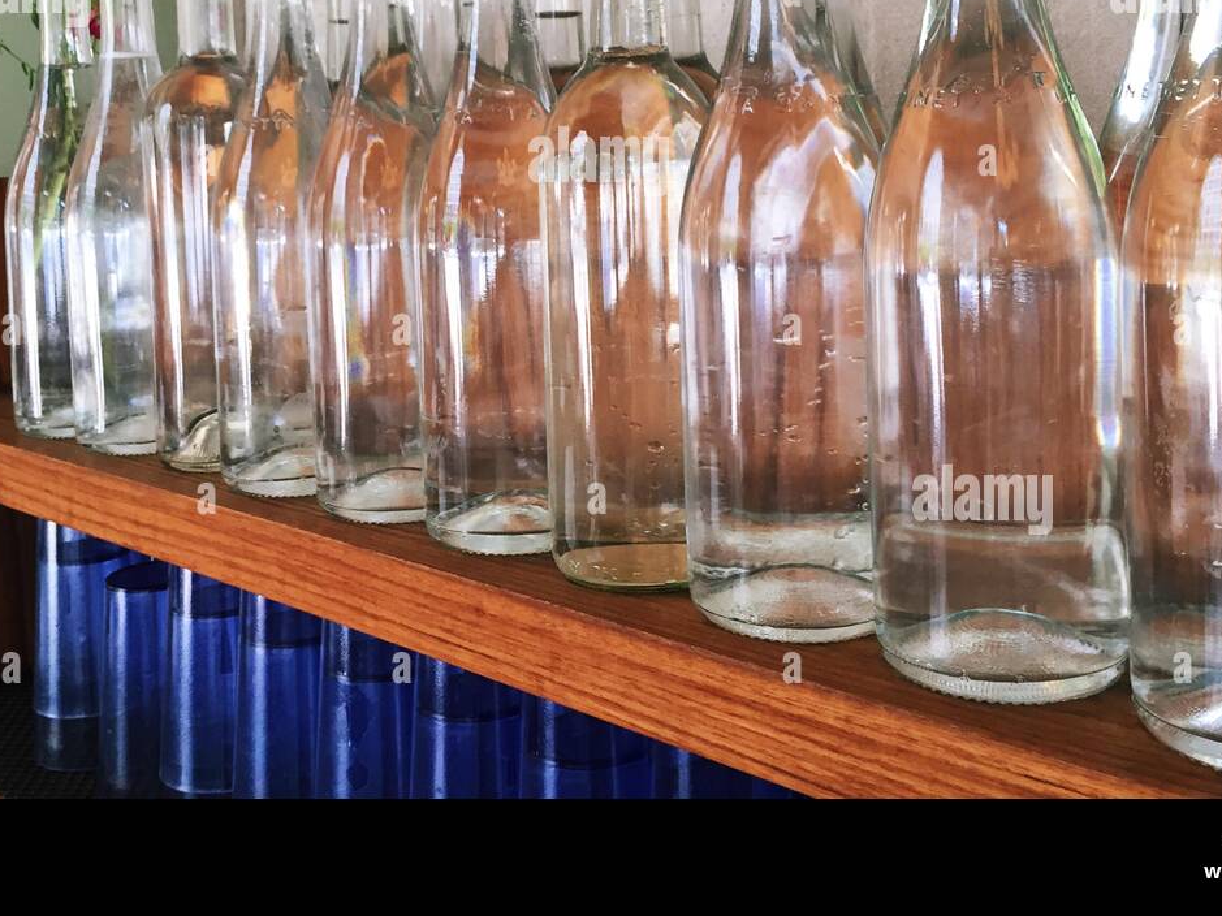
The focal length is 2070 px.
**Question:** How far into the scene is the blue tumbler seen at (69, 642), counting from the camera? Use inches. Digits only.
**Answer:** 37.9

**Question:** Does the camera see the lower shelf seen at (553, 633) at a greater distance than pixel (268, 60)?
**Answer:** no

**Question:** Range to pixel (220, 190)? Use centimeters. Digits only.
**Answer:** 89.1

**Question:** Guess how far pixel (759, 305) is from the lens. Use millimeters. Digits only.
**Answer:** 687

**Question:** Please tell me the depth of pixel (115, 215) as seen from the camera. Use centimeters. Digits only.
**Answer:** 97.7

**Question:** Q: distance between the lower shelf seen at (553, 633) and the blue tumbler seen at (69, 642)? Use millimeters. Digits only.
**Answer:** 362

